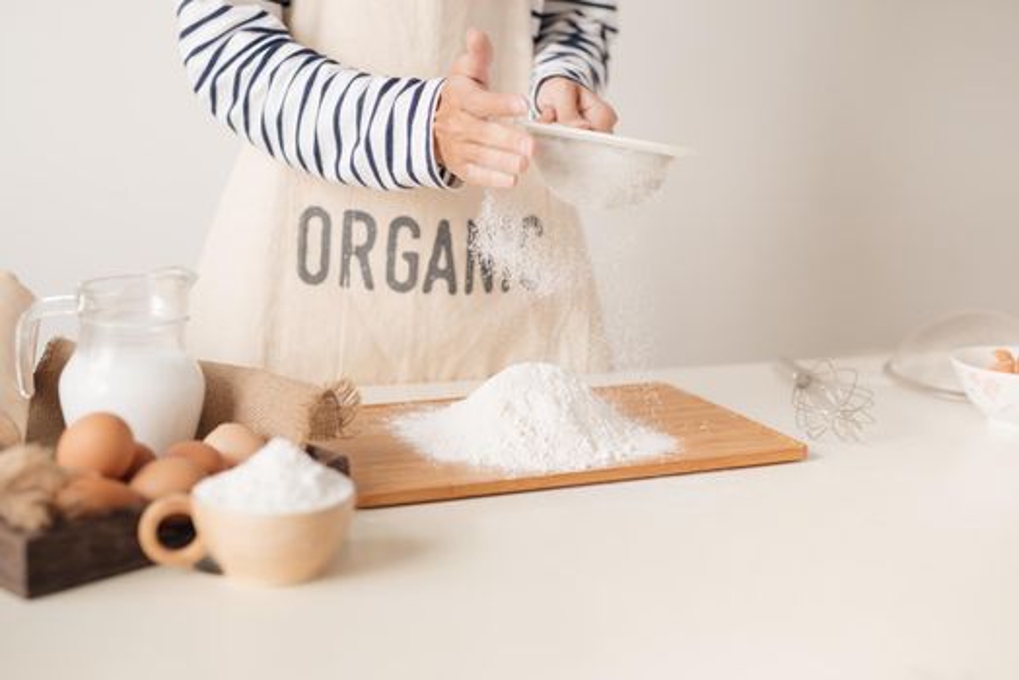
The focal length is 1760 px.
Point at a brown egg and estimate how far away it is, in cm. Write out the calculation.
Position in the image: (94, 496)
Opposite edges: (57, 498), (140, 496)
Span in pixels = √((140 - 57)² + (498 - 496)²) = 83 px
Real span ≈ 5.7 cm
Depth = focal length · real span / span in pixels = 1760 · 5.7 / 83 = 120.9 cm
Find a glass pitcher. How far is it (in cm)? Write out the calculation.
Position in the image: (125, 354)
Opposite edges: (45, 298), (199, 416)
Span in pixels = √((199 - 45)² + (416 - 298)²) = 194 px
Real span ≈ 15.0 cm
Depth = focal length · real span / span in pixels = 1760 · 15.0 / 194 = 136.1 cm
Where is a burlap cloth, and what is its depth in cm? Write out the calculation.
Position in the image: (220, 401)
Opposite edges: (37, 393), (356, 408)
Span in pixels = √((356 - 37)² + (408 - 393)²) = 319 px
Real span ≈ 25.6 cm
Depth = focal length · real span / span in pixels = 1760 · 25.6 / 319 = 141.2 cm
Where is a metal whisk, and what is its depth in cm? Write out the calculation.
Position in the image: (829, 399)
Opposite edges: (780, 360), (866, 426)
Span in pixels = √((866 - 780)² + (426 - 360)²) = 108 px
Real span ≈ 10.6 cm
Depth = focal length · real span / span in pixels = 1760 · 10.6 / 108 = 172.7 cm
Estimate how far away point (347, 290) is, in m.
1.822
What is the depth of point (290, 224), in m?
1.809
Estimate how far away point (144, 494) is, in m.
1.225
